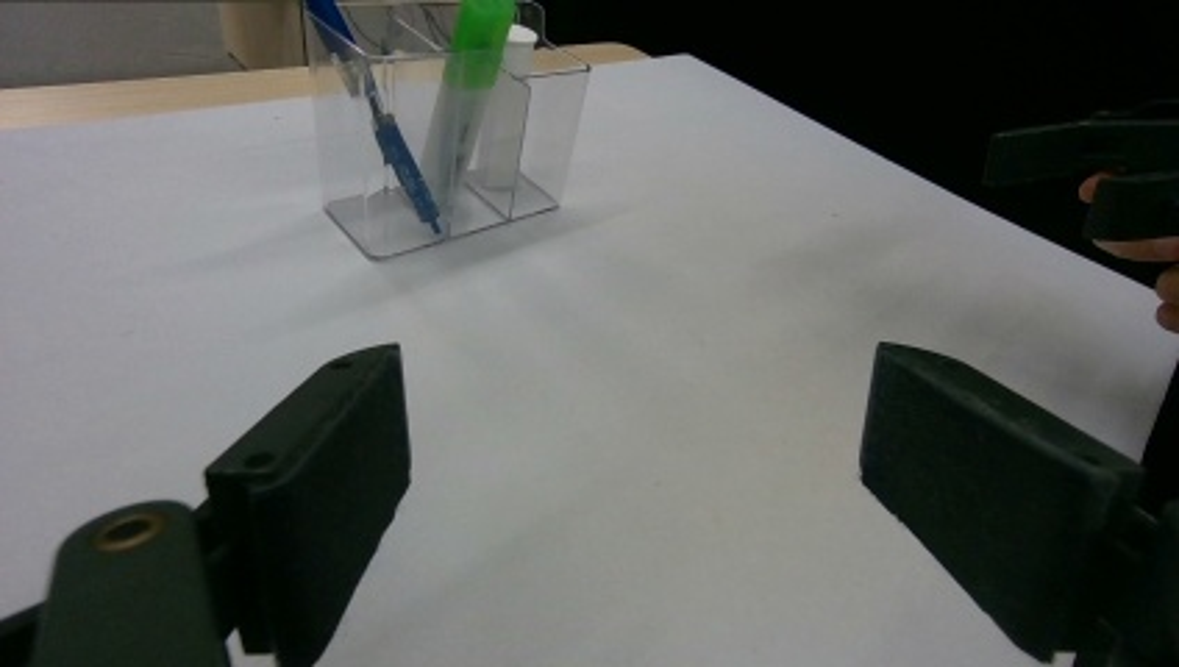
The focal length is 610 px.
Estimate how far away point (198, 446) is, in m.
0.211
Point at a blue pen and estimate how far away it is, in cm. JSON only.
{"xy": [337, 34], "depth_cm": 24.9}
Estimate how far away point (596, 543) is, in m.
0.216
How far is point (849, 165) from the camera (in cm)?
53.0
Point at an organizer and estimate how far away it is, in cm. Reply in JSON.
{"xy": [493, 182], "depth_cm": 32.0}
